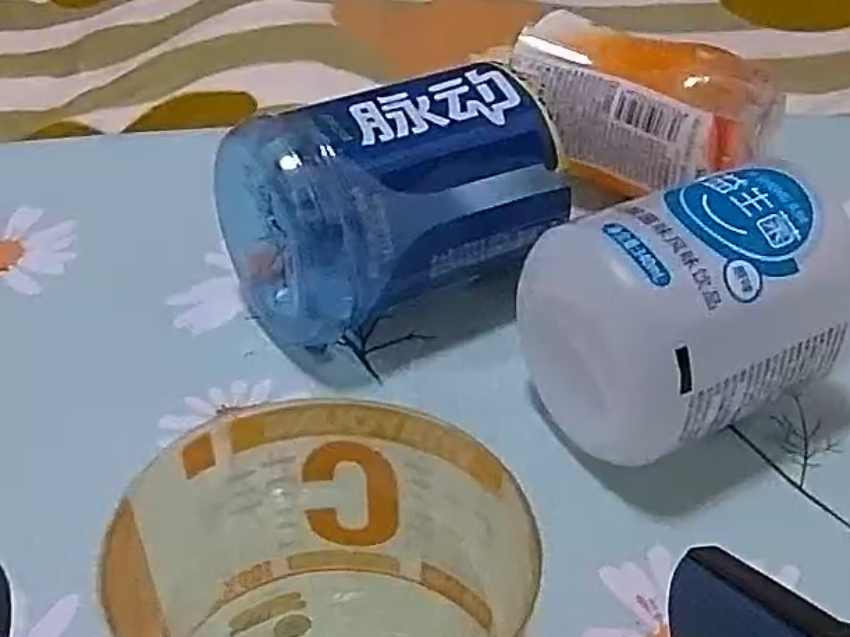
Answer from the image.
If depth is the z coordinate along the optical axis, pointing away from the lens, is the depth of the cup lower than that of the orange bottle at pixel (x=640, y=110)?
(A) yes
(B) no
Answer: A
If the cup were shoved sideways into the orange bottle at pixel (x=640, y=110), which side of the cup would take the hit, right or left, as the camera sees it?
(A) right
(B) left
Answer: A
If paper is unrolled rightward across the image from beyond both, which of the white bottle at pixel (x=672, y=310) or the cup vanishes under it first?
(A) the cup
(B) the white bottle
Answer: A
With two side-by-side cameras at this spot, which would have the bigger pixel offset between views: the cup or the orange bottle at pixel (x=640, y=110)?
(A) the orange bottle
(B) the cup
Answer: B
Filling the blank in 'the orange bottle at pixel (x=640, y=110) is to the ___ of the blue bottle at pixel (x=355, y=205)', which word makes it false, left or right?
(A) right
(B) left
Answer: B
Moving rightward in the image from the white bottle at pixel (x=672, y=310), is the gripper heading toward or away from the blue bottle at pixel (x=355, y=205)?
(A) toward
(B) away from
Answer: B
